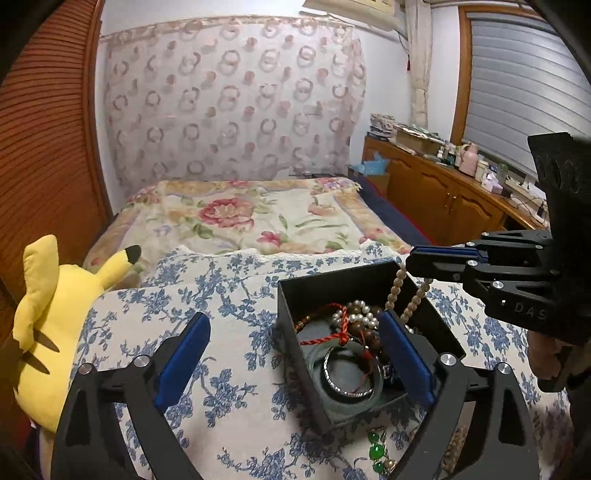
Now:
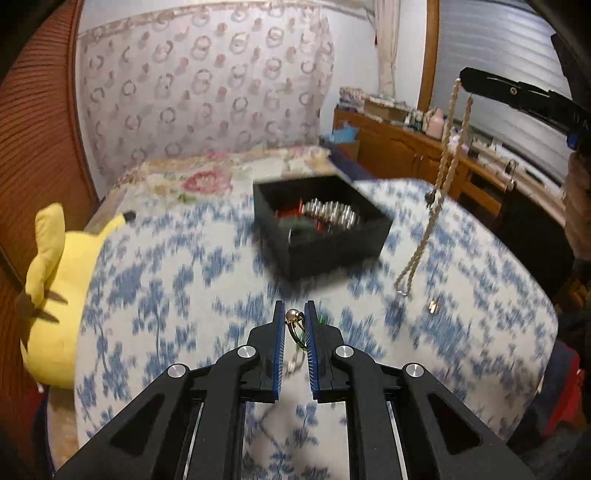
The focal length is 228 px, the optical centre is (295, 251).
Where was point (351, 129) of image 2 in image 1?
[382, 161]
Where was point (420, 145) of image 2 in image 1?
[454, 182]
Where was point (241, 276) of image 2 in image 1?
[256, 417]
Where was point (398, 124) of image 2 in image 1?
[430, 158]
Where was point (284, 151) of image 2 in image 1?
[311, 182]
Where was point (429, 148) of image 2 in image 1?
[462, 186]
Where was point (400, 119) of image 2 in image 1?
[433, 152]
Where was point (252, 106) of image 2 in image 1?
[279, 129]
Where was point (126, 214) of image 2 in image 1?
[129, 250]
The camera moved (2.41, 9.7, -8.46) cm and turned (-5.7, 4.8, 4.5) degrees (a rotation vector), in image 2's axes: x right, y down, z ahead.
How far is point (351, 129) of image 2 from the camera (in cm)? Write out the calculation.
Same point in image 1: (382, 161)
Lens distortion: too large to triangulate
Estimated depth ≈ 177.9 cm
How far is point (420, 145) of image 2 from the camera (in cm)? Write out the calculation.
Same point in image 1: (454, 182)
Lens distortion: too large to triangulate
Estimated depth ≈ 126.5 cm
